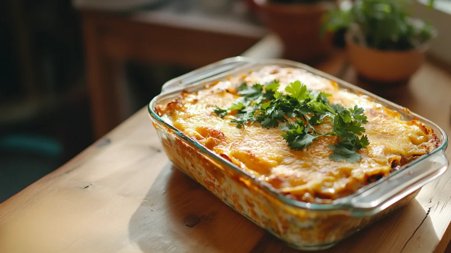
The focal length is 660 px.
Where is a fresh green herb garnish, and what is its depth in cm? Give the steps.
Location: (305, 116)
Opposite edges: (216, 106), (367, 139)
Span in pixels = sqrt((367 - 216)^2 + (139 - 106)^2) = 155 px
Physical span: about 17.6 cm
Depth = focal length * physical span / span in pixels = 660 * 17.6 / 155 = 74.9 cm
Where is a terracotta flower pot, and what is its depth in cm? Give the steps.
Location: (383, 62)
Opposite edges: (348, 56), (419, 66)
Span in pixels = sqrt((419 - 348)^2 + (66 - 56)^2) = 72 px
Physical span: about 10.8 cm
Depth = focal length * physical span / span in pixels = 660 * 10.8 / 72 = 99.0 cm
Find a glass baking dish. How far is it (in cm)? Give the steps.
Location: (265, 196)
Opposite edges: (155, 127), (405, 203)
Span in pixels = sqrt((405 - 155)^2 + (203 - 127)^2) = 261 px
Physical span: about 26.3 cm
Depth = focal length * physical span / span in pixels = 660 * 26.3 / 261 = 66.5 cm
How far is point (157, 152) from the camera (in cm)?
84.3
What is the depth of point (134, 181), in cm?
78.1
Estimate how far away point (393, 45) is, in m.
1.01
